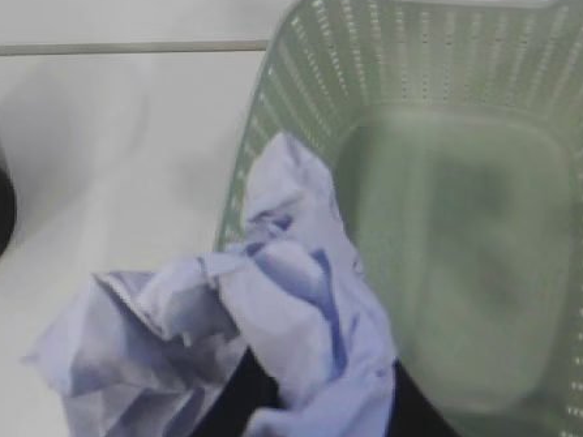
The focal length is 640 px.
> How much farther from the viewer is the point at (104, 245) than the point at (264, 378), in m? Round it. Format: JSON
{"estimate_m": 0.25}
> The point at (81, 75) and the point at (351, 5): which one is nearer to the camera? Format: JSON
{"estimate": "point at (351, 5)"}
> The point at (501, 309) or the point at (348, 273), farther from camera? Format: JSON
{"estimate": "point at (501, 309)"}
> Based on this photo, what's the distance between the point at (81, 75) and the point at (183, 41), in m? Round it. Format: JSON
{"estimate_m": 0.06}
